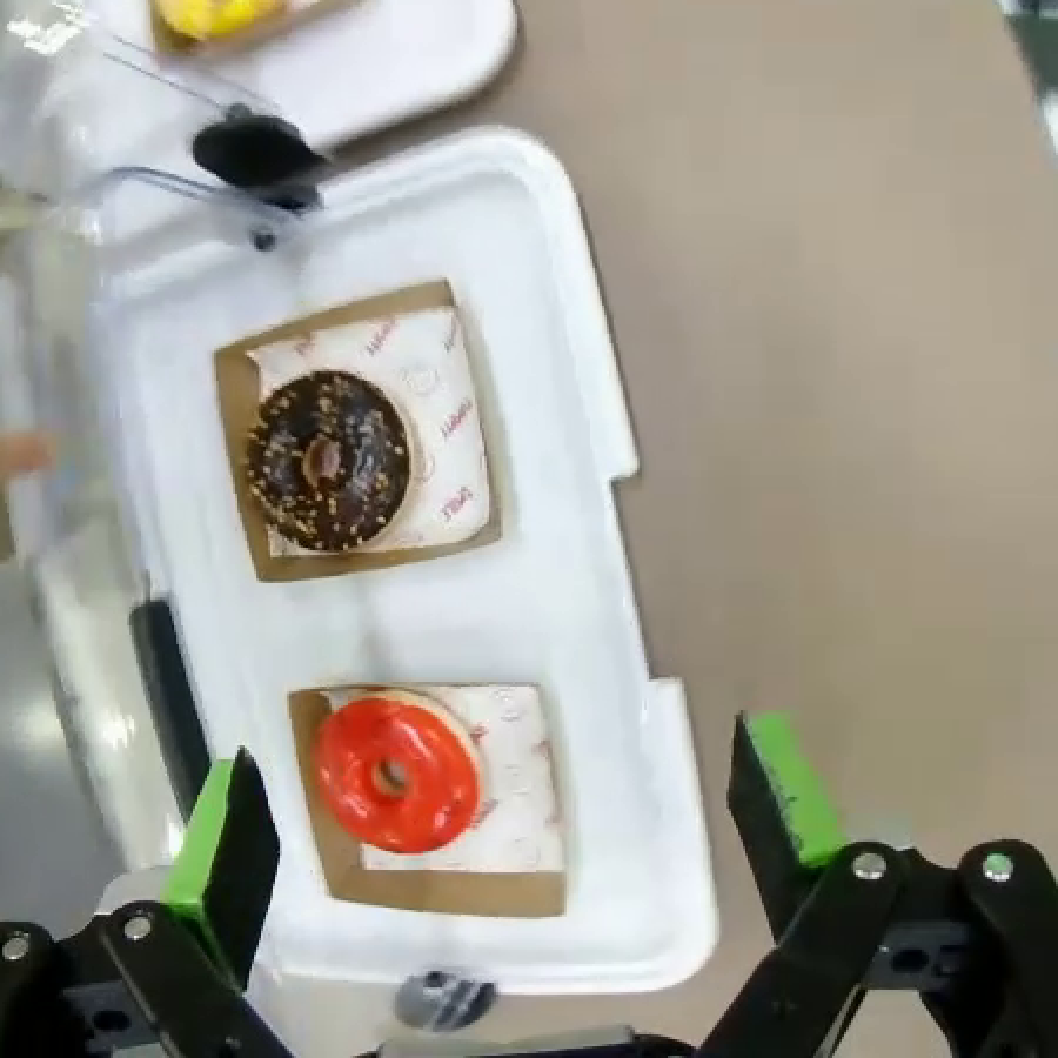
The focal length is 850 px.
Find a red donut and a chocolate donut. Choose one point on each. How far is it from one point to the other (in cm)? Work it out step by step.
Red donut: pixel (400, 769), depth ≈ 43.8 cm
Chocolate donut: pixel (325, 445), depth ≈ 43.2 cm
Offset across the image ≈ 17.5 cm
Depth offset = 43.8 − 43.2 = 0.6 cm
Straight-line distance = √(offset across the image² + depth offset²) = √(17.5² + 0.6²) = 17.5 cm
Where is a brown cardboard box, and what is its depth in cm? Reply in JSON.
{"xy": [431, 892], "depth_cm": 44.0}
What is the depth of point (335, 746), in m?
0.442
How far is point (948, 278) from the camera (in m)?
0.336
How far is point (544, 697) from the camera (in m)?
0.425
